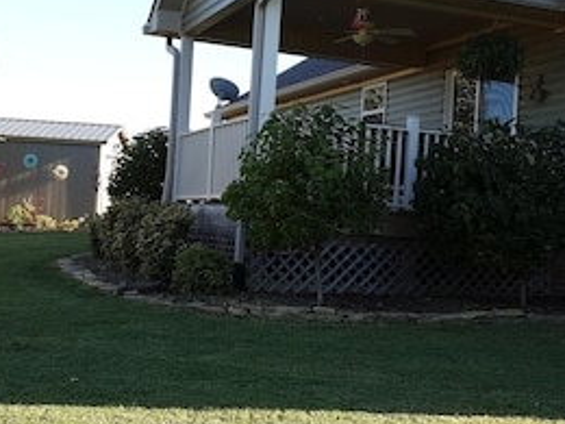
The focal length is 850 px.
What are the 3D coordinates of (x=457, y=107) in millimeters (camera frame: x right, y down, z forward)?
(2393, -1427, 11441)

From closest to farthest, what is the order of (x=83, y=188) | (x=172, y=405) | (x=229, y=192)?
(x=172, y=405), (x=229, y=192), (x=83, y=188)

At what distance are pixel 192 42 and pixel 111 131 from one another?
54.5ft

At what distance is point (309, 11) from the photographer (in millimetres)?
11000

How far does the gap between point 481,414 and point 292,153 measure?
3.88 meters

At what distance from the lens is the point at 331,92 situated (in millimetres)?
16594

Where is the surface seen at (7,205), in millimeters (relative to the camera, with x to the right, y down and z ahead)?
(-8125, -205, 25502)

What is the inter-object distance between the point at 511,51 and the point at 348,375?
544 cm

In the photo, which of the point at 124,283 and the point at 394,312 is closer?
the point at 394,312

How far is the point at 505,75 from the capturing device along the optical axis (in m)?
9.77

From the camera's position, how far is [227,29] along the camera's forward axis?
39.0 feet

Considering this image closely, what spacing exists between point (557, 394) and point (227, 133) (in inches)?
223

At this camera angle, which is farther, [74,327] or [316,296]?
[316,296]

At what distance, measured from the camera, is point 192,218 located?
9.84m

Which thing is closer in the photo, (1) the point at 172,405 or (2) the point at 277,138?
(1) the point at 172,405

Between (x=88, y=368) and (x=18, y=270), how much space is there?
610 cm

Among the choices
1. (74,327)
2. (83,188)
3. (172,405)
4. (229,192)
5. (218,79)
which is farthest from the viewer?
(83,188)

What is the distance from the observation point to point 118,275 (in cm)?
1056

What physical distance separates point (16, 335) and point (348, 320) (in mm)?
2870

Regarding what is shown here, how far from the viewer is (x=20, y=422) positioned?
4278mm

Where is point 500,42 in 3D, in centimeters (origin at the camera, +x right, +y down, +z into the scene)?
(250, -194, 952)

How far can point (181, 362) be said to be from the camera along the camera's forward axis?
5.74m

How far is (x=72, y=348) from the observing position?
6175 millimetres
